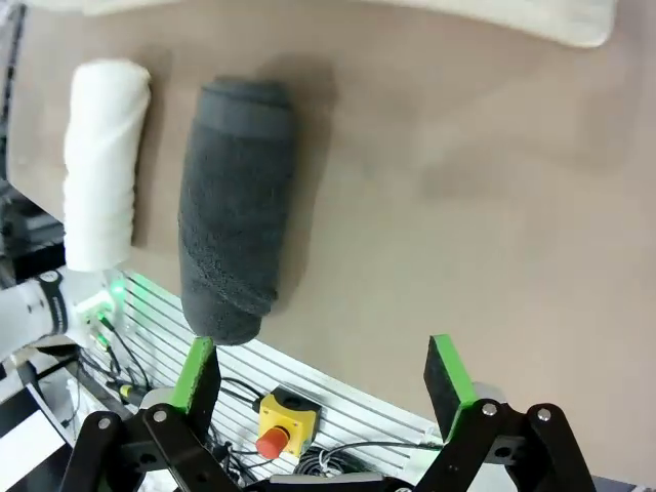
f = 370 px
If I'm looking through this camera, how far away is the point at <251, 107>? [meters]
Approximately 0.213 meters

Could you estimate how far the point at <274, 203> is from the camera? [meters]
Approximately 0.248 meters

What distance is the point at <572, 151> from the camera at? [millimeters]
Approximately 201 millimeters

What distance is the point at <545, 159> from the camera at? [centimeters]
Approximately 21.0 centimeters

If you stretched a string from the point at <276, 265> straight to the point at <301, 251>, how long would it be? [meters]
Approximately 0.031 meters

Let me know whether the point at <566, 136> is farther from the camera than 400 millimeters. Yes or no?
No

